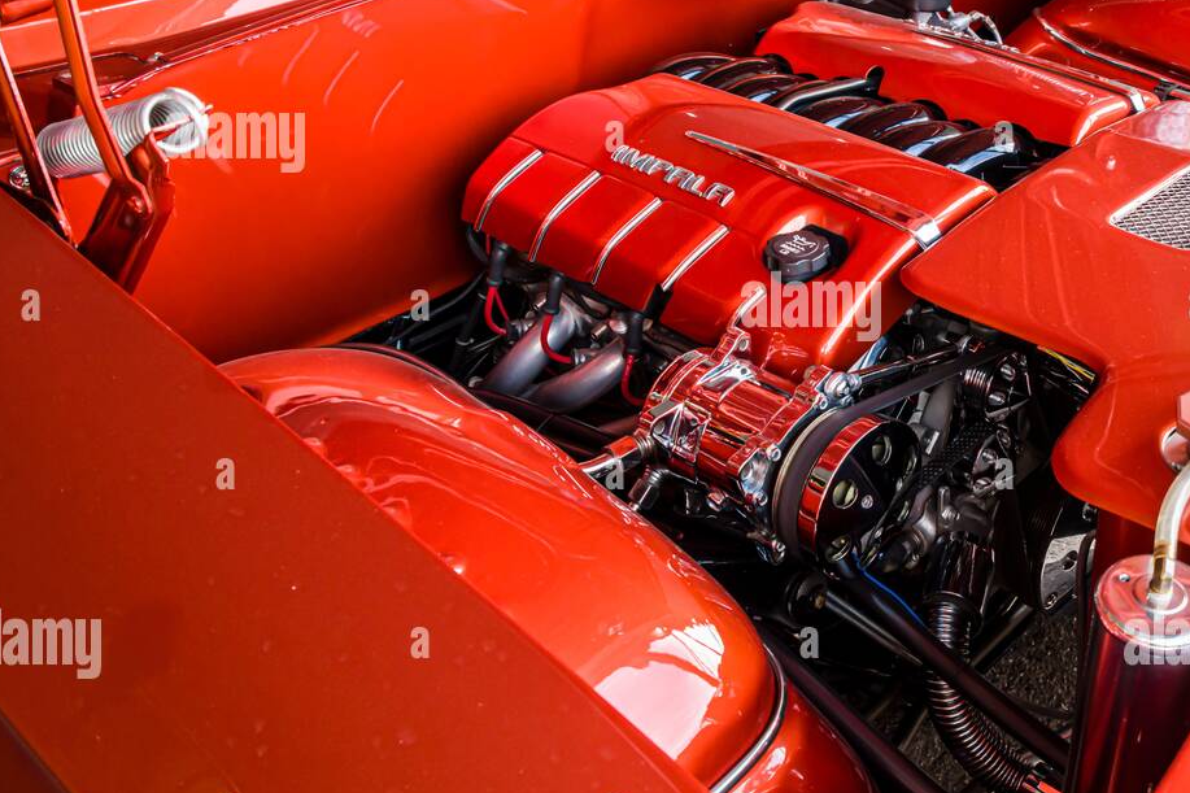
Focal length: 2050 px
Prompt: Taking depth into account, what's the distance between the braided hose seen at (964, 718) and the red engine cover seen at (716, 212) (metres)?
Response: 0.48 m

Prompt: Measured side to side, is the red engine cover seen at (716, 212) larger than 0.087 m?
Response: yes

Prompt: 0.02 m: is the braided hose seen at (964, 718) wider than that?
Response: yes

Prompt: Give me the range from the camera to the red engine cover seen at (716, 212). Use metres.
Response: 1.79 m

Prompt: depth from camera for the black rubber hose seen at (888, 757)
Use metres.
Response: 1.60 m

